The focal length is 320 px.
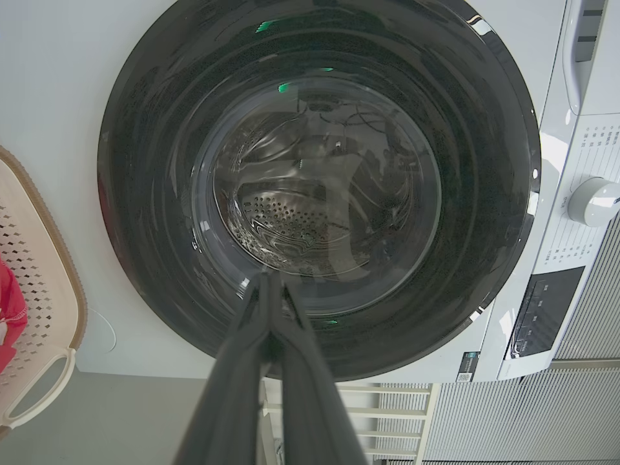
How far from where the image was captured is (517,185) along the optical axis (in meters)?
0.306

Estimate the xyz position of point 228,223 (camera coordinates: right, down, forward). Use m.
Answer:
(-0.104, -0.012, 0.398)

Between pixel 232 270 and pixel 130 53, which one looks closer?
pixel 130 53

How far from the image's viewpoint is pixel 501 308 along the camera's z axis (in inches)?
16.75

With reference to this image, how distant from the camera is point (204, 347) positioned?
1.330 ft

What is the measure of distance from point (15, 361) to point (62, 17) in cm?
38.6

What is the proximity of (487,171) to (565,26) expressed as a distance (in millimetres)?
133

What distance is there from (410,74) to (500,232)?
0.175 metres

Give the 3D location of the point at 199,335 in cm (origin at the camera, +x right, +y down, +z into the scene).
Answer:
(-14.1, 13.2, 39.6)

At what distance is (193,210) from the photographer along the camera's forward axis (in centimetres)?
36.5

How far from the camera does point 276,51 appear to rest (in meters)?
0.279

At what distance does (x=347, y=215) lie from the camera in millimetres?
394

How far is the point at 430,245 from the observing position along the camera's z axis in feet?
1.215

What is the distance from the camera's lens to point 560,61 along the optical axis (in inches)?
11.28

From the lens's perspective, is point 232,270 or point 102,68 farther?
point 232,270

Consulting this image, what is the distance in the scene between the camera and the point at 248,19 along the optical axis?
0.830 ft

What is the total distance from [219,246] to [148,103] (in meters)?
0.189

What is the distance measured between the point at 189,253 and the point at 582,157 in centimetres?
43.9

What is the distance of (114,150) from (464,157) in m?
0.344

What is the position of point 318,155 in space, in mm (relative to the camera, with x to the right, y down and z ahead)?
(9, -88, 365)
